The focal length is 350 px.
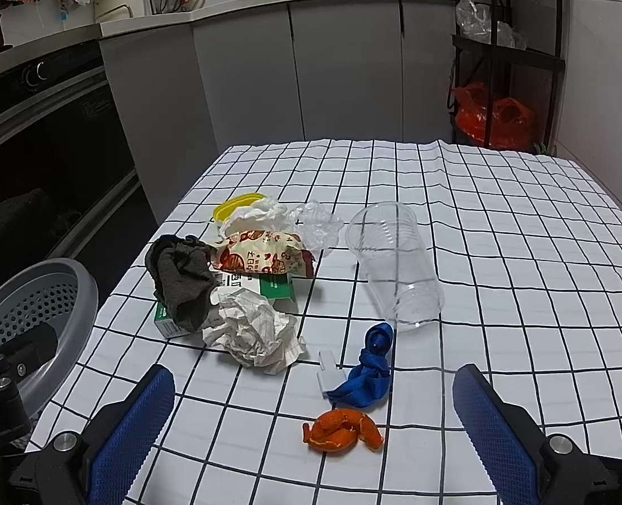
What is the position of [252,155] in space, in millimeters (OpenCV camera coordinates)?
(-105, -175, 594)

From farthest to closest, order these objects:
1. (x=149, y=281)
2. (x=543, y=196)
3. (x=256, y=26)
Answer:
(x=256, y=26)
(x=543, y=196)
(x=149, y=281)

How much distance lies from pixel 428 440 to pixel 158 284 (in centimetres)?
23.4

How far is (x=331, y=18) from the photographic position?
3.053 feet

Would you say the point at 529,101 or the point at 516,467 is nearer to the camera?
the point at 516,467

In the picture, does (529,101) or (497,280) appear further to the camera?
(529,101)

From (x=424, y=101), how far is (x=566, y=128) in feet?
1.731

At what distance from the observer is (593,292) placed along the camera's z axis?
0.264 meters

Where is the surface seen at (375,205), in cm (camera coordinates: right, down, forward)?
(7.9, -5.8, 41.6)

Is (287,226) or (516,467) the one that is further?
(287,226)

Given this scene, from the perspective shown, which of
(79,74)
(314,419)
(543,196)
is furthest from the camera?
(79,74)

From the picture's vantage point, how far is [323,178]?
0.491 meters

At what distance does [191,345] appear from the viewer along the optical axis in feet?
0.910

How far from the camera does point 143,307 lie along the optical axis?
31.9 cm

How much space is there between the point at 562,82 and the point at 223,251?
0.872 m

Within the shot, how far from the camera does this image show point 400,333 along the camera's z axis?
26.4cm

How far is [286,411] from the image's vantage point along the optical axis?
222 millimetres

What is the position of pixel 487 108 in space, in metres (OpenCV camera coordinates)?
(0.425, -0.359, 0.709)

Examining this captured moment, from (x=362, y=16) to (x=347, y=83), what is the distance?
250mm

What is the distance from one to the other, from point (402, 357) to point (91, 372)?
0.274 meters

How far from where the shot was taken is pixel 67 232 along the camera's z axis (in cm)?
58.0

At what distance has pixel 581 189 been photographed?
0.425m

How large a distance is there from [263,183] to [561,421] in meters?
0.465
